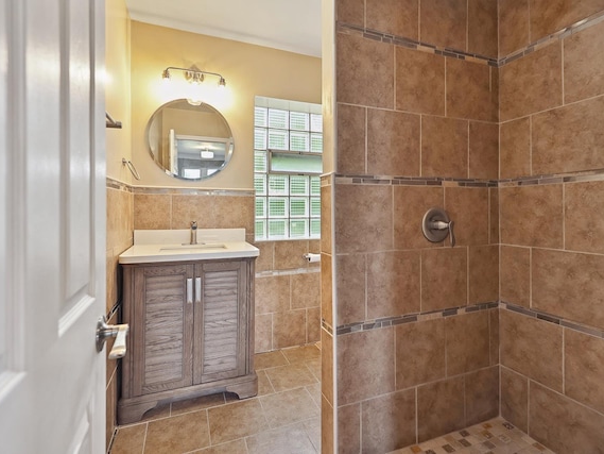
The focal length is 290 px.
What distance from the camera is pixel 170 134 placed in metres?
2.38

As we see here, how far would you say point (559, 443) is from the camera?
1.24 meters

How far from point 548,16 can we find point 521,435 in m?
1.94

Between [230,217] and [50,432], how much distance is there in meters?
2.11

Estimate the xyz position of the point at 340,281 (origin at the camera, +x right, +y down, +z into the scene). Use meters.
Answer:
(0.16, 0.23, 1.21)

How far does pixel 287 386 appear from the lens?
2087mm

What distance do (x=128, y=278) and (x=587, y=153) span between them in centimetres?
233

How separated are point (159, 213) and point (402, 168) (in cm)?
189

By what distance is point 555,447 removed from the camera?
1.25 m

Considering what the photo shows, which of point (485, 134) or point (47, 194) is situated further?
point (485, 134)

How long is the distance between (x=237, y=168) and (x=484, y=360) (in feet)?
7.23

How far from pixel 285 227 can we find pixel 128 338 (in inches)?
61.6

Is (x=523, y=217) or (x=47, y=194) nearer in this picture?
(x=47, y=194)

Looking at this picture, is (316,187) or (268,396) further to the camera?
(316,187)

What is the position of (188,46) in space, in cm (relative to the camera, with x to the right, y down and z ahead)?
(-92, -147, 238)

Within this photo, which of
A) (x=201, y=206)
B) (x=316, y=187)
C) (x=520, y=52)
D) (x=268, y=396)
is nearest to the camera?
(x=520, y=52)

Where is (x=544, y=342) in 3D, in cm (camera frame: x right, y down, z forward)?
(111, 53, 130)

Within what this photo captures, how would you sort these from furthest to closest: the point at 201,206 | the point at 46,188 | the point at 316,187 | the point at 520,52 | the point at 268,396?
the point at 316,187, the point at 201,206, the point at 268,396, the point at 520,52, the point at 46,188

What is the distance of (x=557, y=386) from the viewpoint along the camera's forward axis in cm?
124

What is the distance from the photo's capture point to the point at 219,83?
2.45m

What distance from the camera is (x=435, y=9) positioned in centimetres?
134

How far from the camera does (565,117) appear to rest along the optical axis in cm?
121

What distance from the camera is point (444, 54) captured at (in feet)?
4.47
